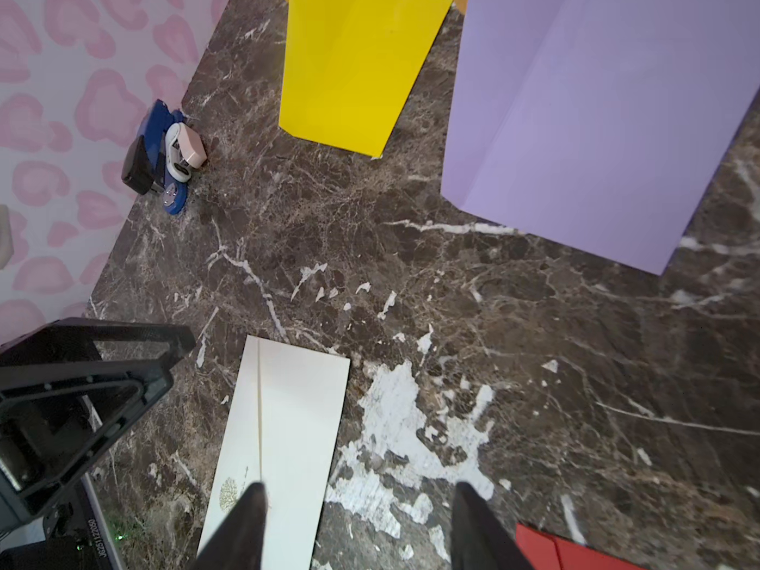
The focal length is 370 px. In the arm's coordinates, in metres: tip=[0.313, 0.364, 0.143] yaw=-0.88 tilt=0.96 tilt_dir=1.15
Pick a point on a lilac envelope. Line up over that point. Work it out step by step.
Lilac envelope: pixel (615, 64)
Where the gripper would land: (485, 473)
Offset right in the picture ~ 0.099 m
Offset up in the picture ~ 0.203 m
Picture right, in the arm's axes = (cos(yaw), sin(yaw)) = (cos(-0.88), sin(-0.88)) = (0.637, -0.771)
Picture up, in the arm's axes = (-sin(yaw), cos(yaw)) = (0.771, 0.637)
Move = offset right * picture right + offset up * picture up = 0.099 * (0.637, -0.771) + 0.203 * (0.771, 0.637) = (0.220, 0.053) m
Goal = tip + move = (0.313, 0.364) + (0.220, 0.053) = (0.533, 0.417) m
Length of the move = sqrt(0.220**2 + 0.053**2) = 0.226 m
Lined up already (within 0.02 m)? 0.226 >= 0.02, so no
